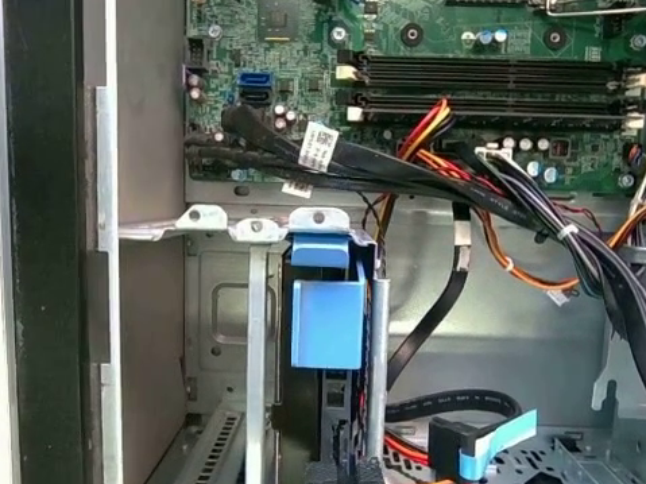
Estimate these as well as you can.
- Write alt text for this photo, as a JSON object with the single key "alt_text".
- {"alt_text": "Inside of an open computer case, with a green circuit board at the top, bundled cables and a blue plastic piece in a metal bracket."}
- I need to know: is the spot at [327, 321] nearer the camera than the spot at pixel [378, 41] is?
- Yes
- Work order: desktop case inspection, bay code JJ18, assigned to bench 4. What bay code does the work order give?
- JJ18
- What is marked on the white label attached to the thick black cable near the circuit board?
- It has a small square code and some dark printed text.
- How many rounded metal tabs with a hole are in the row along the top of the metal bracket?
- Three tabs
